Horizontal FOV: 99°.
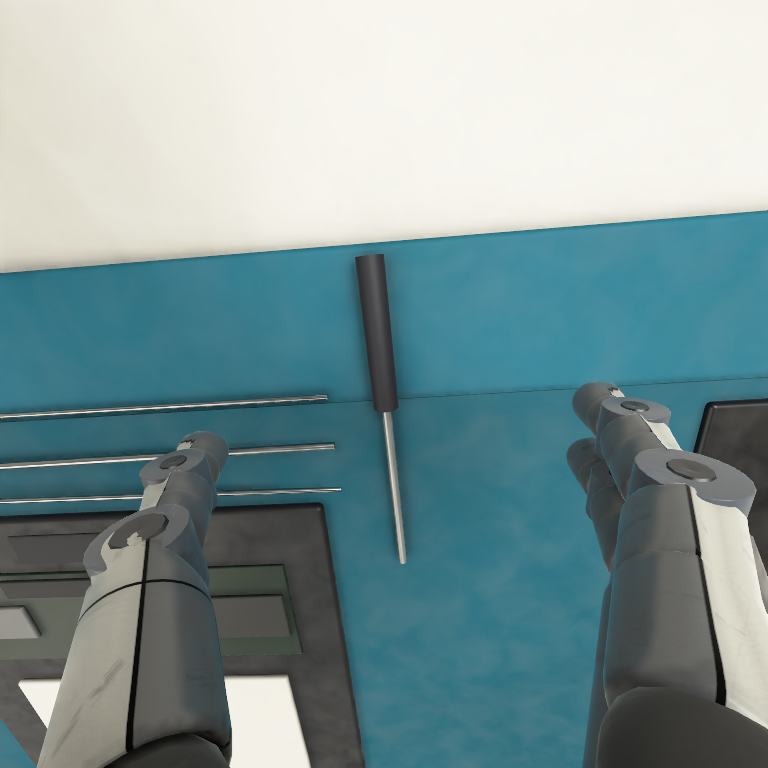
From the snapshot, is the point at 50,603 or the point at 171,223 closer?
the point at 171,223

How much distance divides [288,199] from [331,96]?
2.40 inches

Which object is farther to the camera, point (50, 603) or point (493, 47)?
point (50, 603)

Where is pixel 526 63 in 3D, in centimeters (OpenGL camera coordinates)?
(8.0, 17.9, -18.2)

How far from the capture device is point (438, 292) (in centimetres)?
21.1

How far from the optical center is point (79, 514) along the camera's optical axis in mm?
270

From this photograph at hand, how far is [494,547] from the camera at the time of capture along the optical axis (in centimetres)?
27.4

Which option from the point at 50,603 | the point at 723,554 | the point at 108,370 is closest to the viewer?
the point at 723,554

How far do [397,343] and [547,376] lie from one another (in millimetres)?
108

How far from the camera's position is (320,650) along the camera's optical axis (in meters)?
0.310

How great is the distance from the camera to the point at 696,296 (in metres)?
0.208

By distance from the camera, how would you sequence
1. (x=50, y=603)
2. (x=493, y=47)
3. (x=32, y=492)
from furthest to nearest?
(x=50, y=603)
(x=32, y=492)
(x=493, y=47)

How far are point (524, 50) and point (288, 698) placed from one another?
0.549 m

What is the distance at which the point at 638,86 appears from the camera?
18.4cm

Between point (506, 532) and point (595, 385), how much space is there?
20.0cm

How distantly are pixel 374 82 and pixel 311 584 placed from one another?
366 mm

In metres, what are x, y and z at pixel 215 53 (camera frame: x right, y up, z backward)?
(-0.095, 0.187, -0.184)

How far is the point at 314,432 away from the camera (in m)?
0.243

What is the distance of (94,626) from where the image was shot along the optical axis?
0.176 ft

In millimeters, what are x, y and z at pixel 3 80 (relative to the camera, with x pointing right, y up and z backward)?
(-223, 178, -191)

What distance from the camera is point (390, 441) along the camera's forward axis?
23.3 cm
